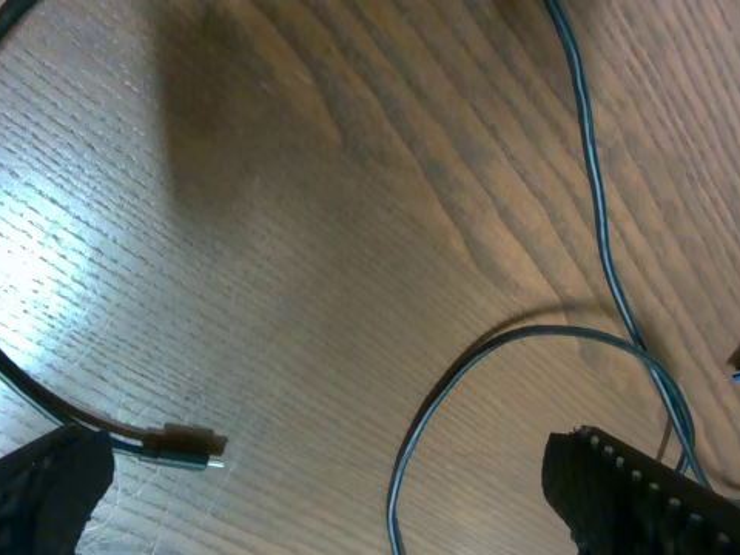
point <574, 88> camera depth - 202 mm
point <586, 306> camera distance - 246 mm
range point <586, 306> to point <309, 113> - 161 mm
point <309, 113> depth (from camera) - 171 mm
point <460, 401> depth value - 241 mm
point <694, 208> z distance from camera - 247 mm
